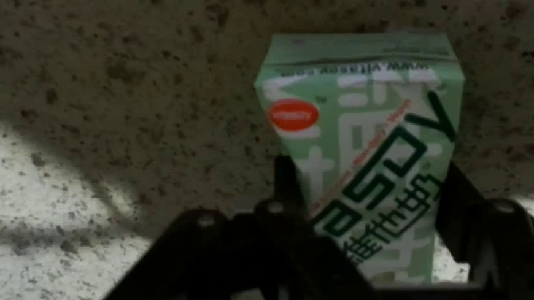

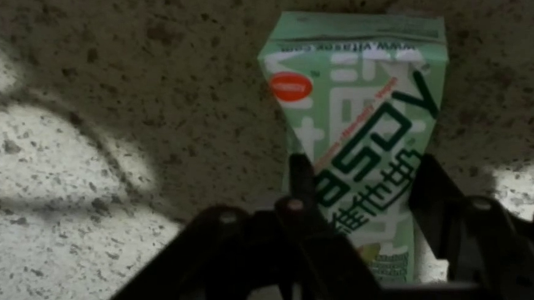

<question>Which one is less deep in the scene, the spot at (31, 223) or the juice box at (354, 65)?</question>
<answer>the juice box at (354, 65)</answer>
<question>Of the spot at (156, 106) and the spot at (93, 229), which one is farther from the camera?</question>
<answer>the spot at (93, 229)</answer>
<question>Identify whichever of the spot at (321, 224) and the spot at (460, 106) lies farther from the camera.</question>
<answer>the spot at (460, 106)</answer>
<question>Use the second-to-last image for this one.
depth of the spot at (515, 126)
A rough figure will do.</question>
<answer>about 18 cm</answer>
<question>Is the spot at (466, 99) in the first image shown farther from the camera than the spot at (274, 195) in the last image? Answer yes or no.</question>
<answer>no</answer>
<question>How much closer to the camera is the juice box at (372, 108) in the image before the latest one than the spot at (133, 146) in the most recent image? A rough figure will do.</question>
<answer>10 cm</answer>
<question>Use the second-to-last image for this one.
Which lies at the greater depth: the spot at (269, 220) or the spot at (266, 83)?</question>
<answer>the spot at (266, 83)</answer>
